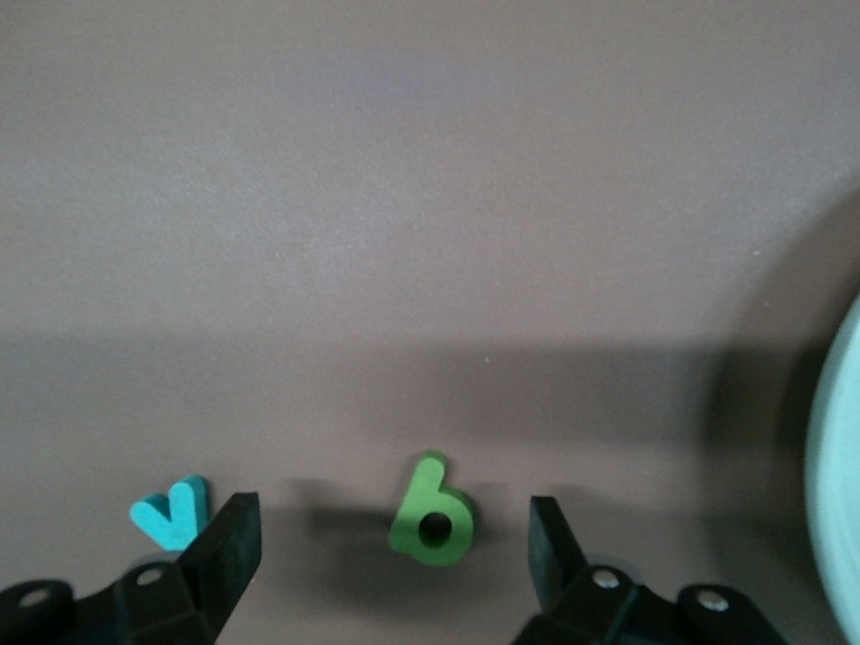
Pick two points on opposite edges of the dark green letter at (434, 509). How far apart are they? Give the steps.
True span ~ 2.3 cm
Opposite edges: (404, 497), (474, 526)
Apparent span = sqrt((474 - 404)**2 + (526 - 497)**2) = 76 px
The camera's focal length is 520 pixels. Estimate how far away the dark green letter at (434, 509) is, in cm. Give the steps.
Depth = focal length * true span / apparent span = 520 * 2.3 / 76 = 15.7 cm
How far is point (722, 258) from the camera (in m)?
0.155
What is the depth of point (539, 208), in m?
0.160
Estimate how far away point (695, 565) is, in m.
0.160
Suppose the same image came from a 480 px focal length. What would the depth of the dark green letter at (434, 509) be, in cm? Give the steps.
Depth = focal length * true span / apparent span = 480 * 2.3 / 76 = 14.5 cm
